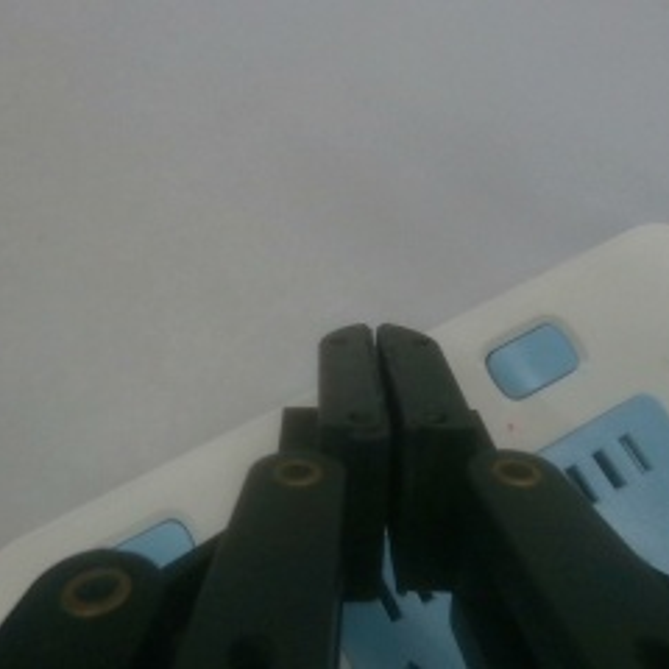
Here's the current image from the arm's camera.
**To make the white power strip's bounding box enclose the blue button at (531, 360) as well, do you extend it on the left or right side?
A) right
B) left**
B) left

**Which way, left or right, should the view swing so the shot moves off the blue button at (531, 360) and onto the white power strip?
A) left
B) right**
B) right

